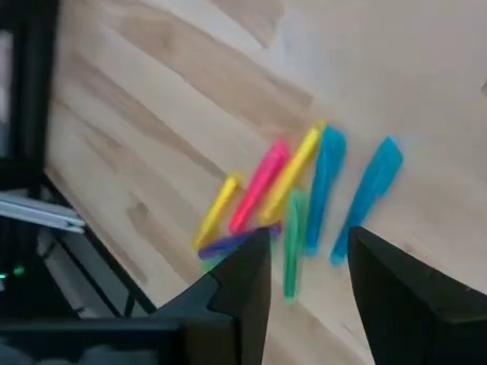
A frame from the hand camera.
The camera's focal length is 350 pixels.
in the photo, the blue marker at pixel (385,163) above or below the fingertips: Above.
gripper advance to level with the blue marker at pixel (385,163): 0.095 m.
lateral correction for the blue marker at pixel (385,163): Right.
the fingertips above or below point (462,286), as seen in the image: Above.
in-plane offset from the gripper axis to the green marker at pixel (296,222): 0.002 m left / 0.049 m down.
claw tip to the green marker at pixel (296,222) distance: 0.125 m.
